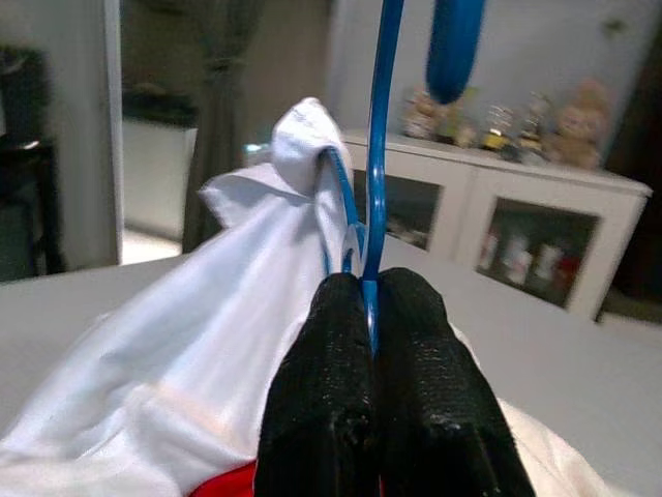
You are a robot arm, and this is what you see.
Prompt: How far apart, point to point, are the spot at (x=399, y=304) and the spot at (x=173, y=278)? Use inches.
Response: Looks like 8.1 in.

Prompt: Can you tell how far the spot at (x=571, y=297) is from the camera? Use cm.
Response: About 106.0 cm from the camera.

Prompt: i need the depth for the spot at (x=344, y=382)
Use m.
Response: 0.060 m, roughly.

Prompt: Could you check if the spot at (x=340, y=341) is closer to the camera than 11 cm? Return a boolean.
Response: True

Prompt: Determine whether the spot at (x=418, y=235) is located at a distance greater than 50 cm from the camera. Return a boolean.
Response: True

